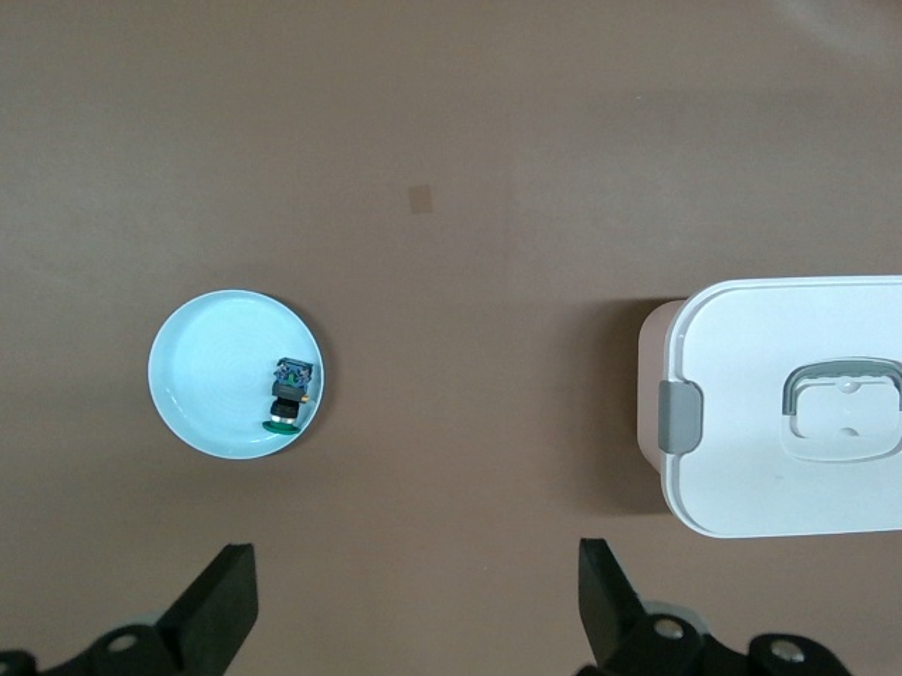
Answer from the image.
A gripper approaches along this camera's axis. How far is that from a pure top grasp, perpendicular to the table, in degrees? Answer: 6
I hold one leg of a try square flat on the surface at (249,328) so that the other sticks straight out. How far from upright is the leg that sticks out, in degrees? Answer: 2
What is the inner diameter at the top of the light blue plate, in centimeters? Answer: 18
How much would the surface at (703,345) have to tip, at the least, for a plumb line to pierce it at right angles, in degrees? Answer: 2
